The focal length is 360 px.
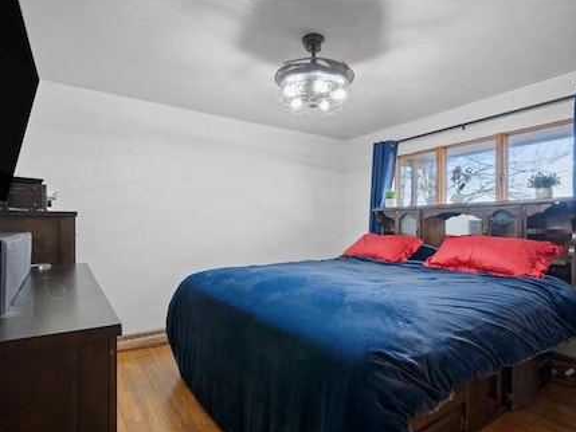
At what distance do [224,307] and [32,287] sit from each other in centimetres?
91

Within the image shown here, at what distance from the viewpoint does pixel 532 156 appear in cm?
304

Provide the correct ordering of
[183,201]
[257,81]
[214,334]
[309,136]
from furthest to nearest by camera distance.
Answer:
[309,136]
[183,201]
[257,81]
[214,334]

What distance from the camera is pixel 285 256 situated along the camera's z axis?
4.38m

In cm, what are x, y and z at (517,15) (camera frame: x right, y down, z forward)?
(131, -114, 204)

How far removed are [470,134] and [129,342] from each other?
12.3ft

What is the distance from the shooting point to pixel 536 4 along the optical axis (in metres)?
1.94

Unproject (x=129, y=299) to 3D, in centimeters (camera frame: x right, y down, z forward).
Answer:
(-148, 79, 337)

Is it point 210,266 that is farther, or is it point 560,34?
point 210,266

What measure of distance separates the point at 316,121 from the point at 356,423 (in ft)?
11.6

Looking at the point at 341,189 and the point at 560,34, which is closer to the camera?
the point at 560,34

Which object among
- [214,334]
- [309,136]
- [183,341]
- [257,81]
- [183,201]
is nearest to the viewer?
[214,334]

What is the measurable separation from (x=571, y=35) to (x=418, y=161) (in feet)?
6.25

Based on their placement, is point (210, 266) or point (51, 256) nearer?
point (51, 256)

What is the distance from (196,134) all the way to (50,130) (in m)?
1.26

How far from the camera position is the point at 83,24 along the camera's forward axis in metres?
2.24

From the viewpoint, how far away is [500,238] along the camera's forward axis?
108 inches

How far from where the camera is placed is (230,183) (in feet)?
13.0

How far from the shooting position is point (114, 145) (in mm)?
3349

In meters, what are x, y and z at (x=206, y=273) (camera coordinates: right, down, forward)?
(-0.58, 0.41, 2.56)

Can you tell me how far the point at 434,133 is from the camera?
3.74 m

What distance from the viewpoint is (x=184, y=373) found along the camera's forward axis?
2486 millimetres

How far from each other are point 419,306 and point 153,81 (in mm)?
2711
